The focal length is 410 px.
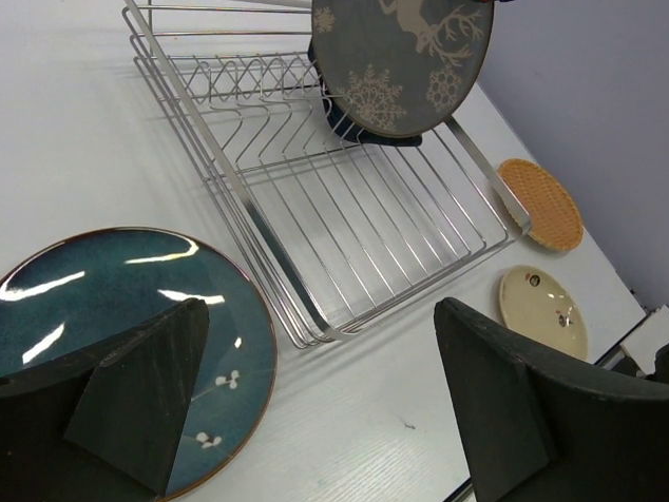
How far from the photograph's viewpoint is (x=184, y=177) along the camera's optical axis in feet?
1.409

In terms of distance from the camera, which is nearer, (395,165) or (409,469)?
(409,469)

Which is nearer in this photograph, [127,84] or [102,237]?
[102,237]

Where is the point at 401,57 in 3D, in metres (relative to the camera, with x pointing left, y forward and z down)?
(-0.067, 0.411, -0.192)

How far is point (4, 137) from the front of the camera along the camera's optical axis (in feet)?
1.220

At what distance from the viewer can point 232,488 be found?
31.4cm

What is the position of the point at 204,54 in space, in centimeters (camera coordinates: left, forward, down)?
(16.7, 53.0, -25.2)

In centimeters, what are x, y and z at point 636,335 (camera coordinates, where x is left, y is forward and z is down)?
(-47.2, 63.1, 13.2)

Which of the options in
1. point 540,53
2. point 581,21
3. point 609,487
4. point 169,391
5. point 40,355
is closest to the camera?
point 609,487

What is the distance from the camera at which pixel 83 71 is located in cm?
44.2

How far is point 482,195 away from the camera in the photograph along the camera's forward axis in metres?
0.626

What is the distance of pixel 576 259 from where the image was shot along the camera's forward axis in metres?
0.668

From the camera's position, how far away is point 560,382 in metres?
0.069

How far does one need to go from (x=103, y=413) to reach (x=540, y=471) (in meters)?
0.084

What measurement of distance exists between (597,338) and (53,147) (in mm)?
718

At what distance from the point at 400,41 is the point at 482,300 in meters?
0.324

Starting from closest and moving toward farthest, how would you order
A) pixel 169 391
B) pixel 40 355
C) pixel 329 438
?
pixel 169 391
pixel 40 355
pixel 329 438

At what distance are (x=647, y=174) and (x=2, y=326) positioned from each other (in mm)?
889

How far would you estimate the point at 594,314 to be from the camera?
24.36 inches

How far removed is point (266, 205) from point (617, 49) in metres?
0.670

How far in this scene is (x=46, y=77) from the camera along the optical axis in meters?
0.419

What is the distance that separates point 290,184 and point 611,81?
2.022 ft

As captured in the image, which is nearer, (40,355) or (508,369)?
(508,369)
